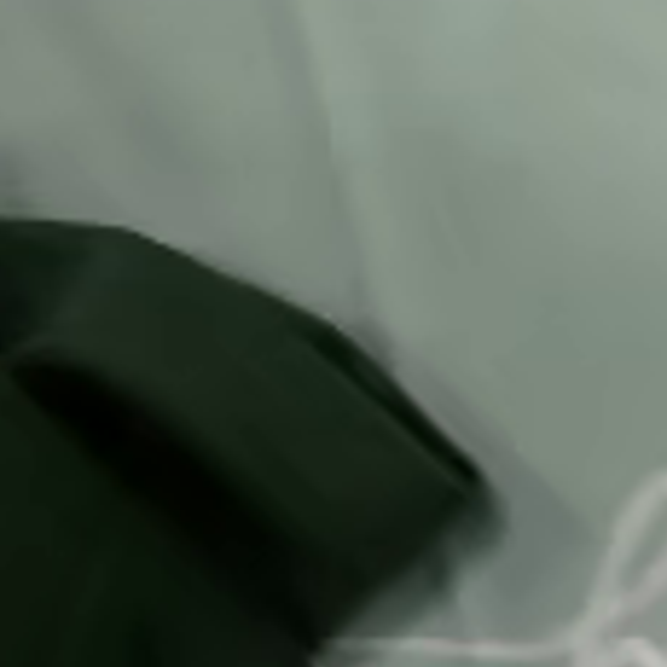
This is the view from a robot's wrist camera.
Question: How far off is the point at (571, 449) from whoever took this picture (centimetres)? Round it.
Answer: 18 cm.

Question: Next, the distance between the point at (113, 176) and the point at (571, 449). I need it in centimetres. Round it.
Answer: 8 cm.

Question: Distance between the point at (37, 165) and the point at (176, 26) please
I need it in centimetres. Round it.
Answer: 4 cm.

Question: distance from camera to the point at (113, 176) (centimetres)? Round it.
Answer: 21 cm.

